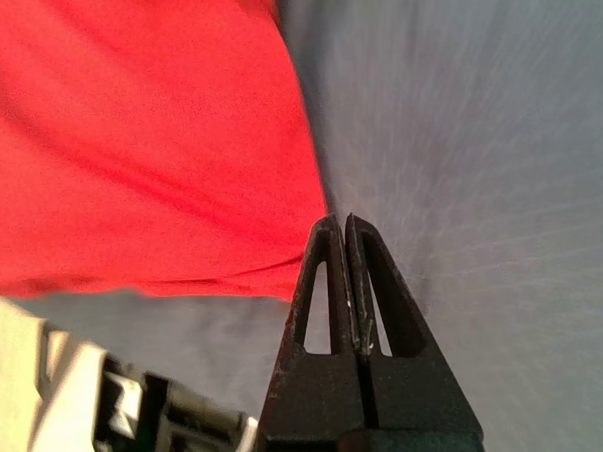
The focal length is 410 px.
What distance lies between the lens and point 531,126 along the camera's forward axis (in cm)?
16.8

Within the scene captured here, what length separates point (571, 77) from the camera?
0.160 meters

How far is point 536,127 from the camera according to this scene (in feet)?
0.550

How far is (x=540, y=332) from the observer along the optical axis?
0.186 m

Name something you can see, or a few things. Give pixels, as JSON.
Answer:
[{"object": "garment", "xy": [94, 144]}]

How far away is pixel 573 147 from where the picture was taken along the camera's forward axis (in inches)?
6.52
